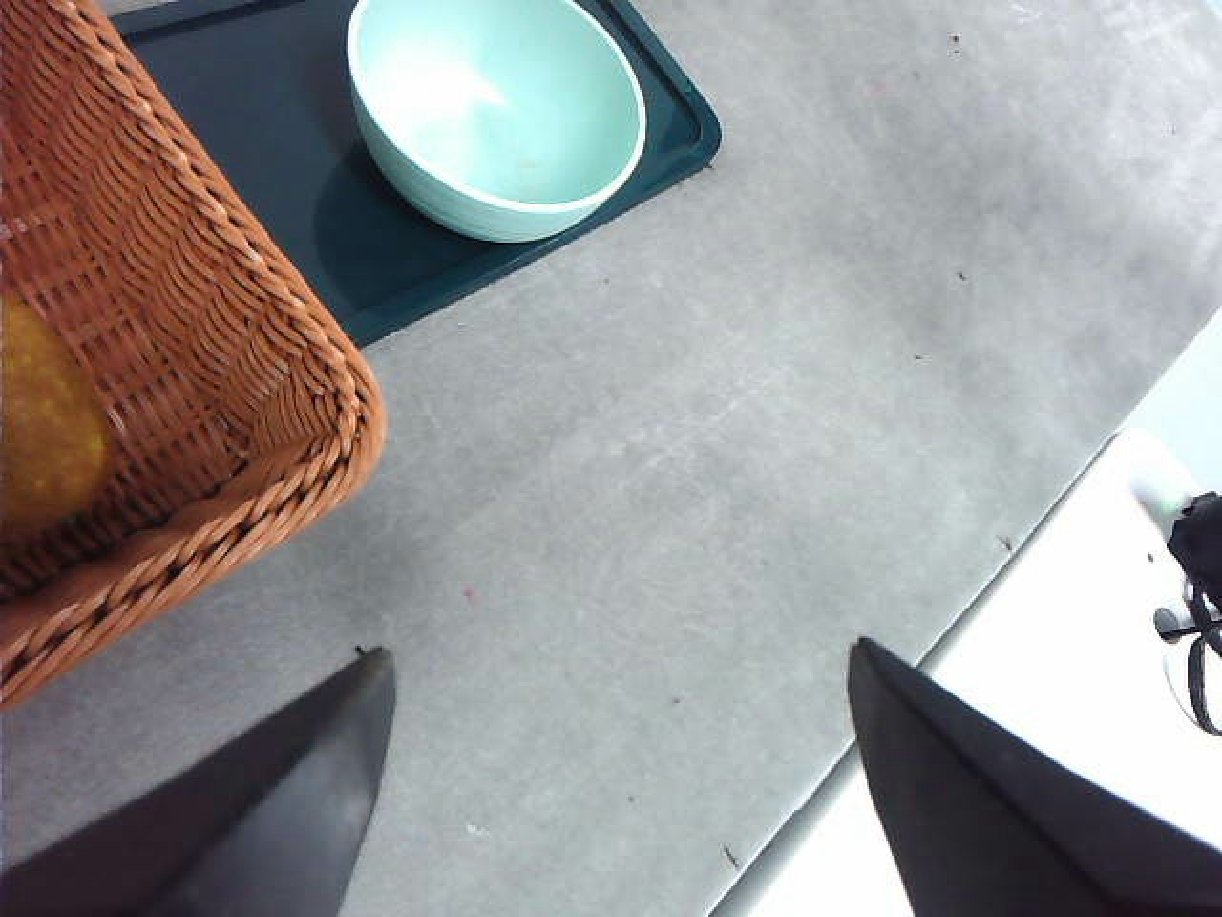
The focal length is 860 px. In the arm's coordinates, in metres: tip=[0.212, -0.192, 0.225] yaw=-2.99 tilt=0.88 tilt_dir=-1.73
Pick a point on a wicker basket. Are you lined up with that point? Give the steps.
Wicker basket: at (191, 344)
Going straight down, the gripper lands at: (422, 801)
Error right in the picture ≈ -0.097 m
Error up in the picture ≈ 0.141 m
Picture right, in the arm's axes = (cos(yaw), sin(yaw)) = (cos(-2.99), sin(-2.99)) = (-0.989, -0.151)
Picture up, in the arm's axes = (-sin(yaw), cos(yaw)) = (0.151, -0.989)
Move = error right · picture right + error up · picture up = -0.097 · (-0.989, -0.151) + 0.141 · (0.151, -0.989) = (0.117, -0.125) m
Target = tip + move = (0.212, -0.192) + (0.117, -0.125) = (0.329, -0.317) m
Length of the move = √(0.117² + (-0.125)²) = 0.171 m
Lined up (within 0.02 m)? 0.171 ≥ 0.02, so no
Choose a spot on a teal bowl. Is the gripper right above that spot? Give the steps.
Teal bowl: at (501, 109)
Going straight down, the gripper lands at: (422, 801)
Error right in the picture ≈ 0.002 m
Error up in the picture ≈ 0.295 m
Picture right, in the arm's axes = (cos(yaw), sin(yaw)) = (cos(-2.99), sin(-2.99)) = (-0.989, -0.151)
Picture up, in the arm's axes = (-sin(yaw), cos(yaw)) = (0.151, -0.989)
Move = error right · picture right + error up · picture up = 0.002 · (-0.989, -0.151) + 0.295 · (0.151, -0.989) = (0.043, -0.292) m
Target = tip + move = (0.212, -0.192) + (0.043, -0.292) = (0.255, -0.484) m
Length of the move = √(0.043² + (-0.292)²) = 0.295 m
Lined up (within 0.02 m)? 0.295 ≥ 0.02, so no
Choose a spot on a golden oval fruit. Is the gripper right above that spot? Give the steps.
Golden oval fruit: at (42, 436)
Going straight down, the gripper lands at: (422, 801)
Error right in the picture ≈ -0.122 m
Error up in the picture ≈ 0.086 m
Picture right, in the arm's axes = (cos(yaw), sin(yaw)) = (cos(-2.99), sin(-2.99)) = (-0.989, -0.151)
Picture up, in the arm's axes = (-sin(yaw), cos(yaw)) = (0.151, -0.989)
Move = error right · picture right + error up · picture up = -0.122 · (-0.989, -0.151) + 0.086 · (0.151, -0.989) = (0.134, -0.067) m
Target = tip + move = (0.212, -0.192) + (0.134, -0.067) = (0.346, -0.259) m
Length of the move = √(0.134² + (-0.067)²) = 0.150 m
Lined up (within 0.02 m)? 0.150 ≥ 0.02, so no
